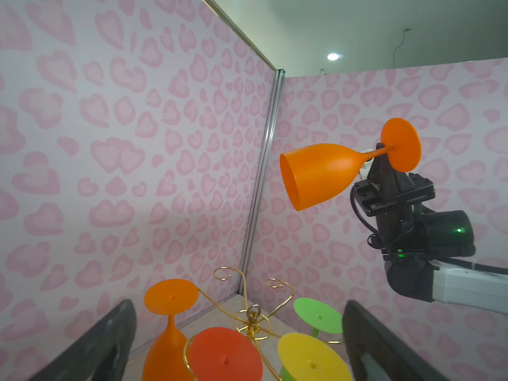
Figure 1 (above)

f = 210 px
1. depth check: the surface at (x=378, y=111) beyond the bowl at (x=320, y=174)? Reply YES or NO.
YES
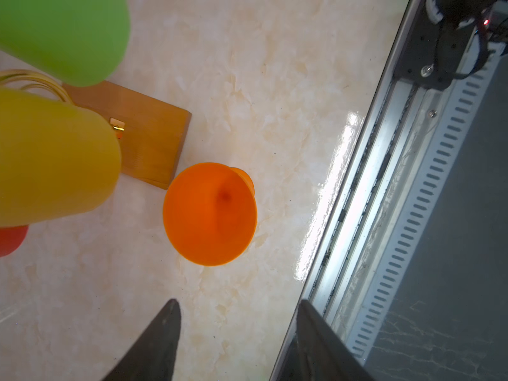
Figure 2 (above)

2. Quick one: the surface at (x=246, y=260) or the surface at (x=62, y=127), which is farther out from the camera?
surface at (x=246, y=260)
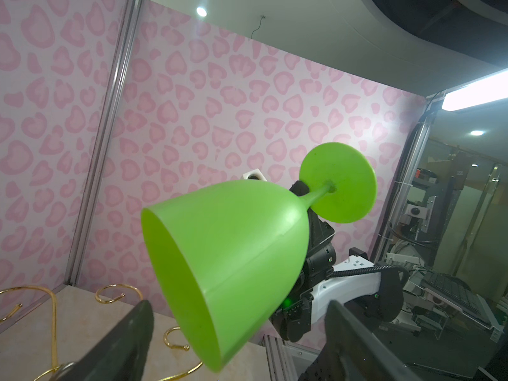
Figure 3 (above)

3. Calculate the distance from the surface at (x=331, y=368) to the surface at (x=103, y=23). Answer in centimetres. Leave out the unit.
84.5
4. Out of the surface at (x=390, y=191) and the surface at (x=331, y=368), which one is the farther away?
surface at (x=390, y=191)
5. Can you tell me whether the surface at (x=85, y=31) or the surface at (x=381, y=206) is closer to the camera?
surface at (x=85, y=31)
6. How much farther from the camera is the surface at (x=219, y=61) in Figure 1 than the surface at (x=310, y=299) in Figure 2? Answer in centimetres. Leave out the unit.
32.0
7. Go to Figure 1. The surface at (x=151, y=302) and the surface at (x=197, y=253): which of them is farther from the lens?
surface at (x=197, y=253)
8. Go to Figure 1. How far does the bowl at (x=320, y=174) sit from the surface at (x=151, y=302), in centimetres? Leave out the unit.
28.2
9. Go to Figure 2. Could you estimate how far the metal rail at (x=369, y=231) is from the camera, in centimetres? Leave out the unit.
34.3
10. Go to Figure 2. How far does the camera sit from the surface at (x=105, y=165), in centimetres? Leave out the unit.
14.7
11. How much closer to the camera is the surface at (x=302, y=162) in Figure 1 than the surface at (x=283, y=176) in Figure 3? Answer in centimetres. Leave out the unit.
48.2
